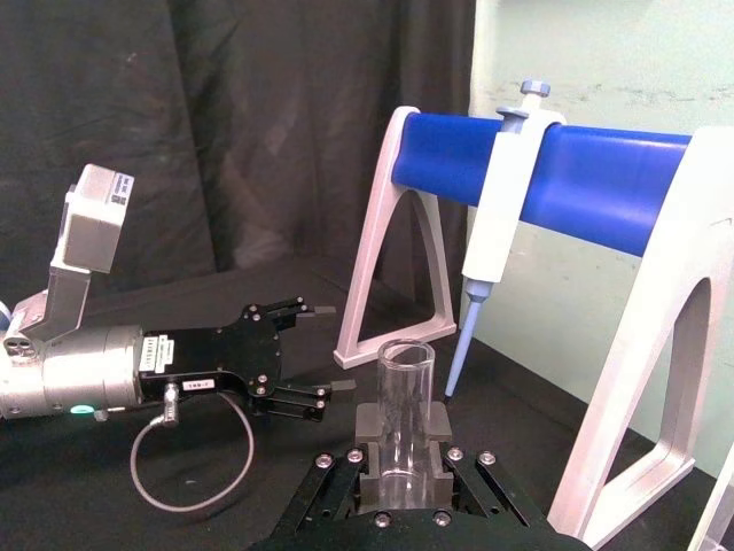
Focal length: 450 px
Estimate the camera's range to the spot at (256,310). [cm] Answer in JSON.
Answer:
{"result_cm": 37.1}
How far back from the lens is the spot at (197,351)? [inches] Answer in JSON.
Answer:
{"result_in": 12.9}
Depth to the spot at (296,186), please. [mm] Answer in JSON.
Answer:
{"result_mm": 781}
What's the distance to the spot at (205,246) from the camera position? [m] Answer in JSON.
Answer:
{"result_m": 0.737}
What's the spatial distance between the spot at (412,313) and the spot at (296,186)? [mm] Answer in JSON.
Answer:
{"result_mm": 314}
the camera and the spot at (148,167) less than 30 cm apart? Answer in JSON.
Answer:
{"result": false}
